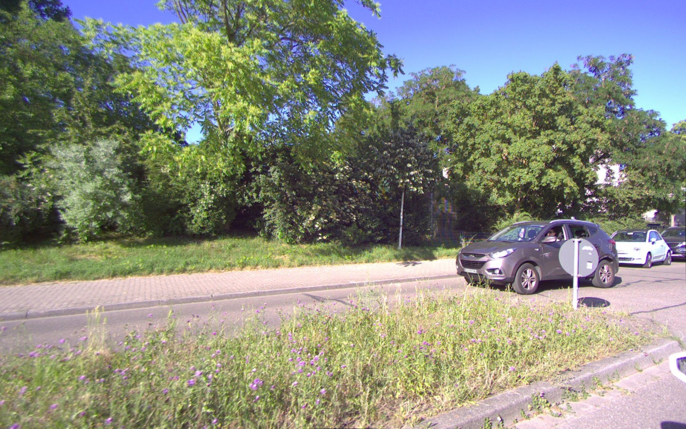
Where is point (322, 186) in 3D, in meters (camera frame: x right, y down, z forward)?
(-1.00, -1.25, 14.95)

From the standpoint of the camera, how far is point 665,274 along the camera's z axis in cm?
1087

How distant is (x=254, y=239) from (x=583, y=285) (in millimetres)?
10932

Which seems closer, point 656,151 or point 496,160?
point 496,160

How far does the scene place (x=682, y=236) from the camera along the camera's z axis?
16036 millimetres

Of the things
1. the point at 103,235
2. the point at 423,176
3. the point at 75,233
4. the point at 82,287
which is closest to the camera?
the point at 82,287

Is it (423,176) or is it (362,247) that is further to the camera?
(423,176)

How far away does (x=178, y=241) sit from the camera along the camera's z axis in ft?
41.4

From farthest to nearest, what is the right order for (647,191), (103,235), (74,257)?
(647,191) > (103,235) > (74,257)

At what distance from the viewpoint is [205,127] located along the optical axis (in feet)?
31.0

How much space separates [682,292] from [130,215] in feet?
53.2

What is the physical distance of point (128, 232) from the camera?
42.5 feet

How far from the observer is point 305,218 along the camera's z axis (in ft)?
46.6

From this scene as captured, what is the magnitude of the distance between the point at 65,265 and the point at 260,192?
6.28 meters

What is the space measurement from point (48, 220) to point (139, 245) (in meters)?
3.44

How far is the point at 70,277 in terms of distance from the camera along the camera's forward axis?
879 cm

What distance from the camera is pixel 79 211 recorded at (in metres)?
10.7

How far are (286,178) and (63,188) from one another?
7352 mm

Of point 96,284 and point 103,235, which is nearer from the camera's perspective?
point 96,284

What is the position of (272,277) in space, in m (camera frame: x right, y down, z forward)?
(-1.97, 1.57, 9.46)

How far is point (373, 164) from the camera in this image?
16.5 meters

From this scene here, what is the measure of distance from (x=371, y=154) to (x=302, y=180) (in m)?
4.68

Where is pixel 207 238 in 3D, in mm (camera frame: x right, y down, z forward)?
(-5218, 791, 13325)
